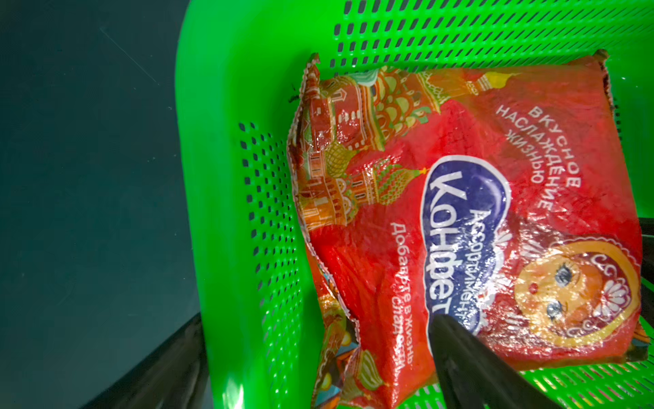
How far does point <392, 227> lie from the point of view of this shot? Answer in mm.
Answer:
Approximately 118 mm.
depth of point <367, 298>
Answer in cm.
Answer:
Approximately 12.1 cm.
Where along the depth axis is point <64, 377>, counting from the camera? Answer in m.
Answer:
Approximately 0.170 m.
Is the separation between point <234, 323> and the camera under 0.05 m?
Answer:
No.
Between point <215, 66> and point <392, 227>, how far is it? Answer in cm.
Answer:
Approximately 10.0 cm.
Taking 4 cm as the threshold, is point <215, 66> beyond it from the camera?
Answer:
Yes.
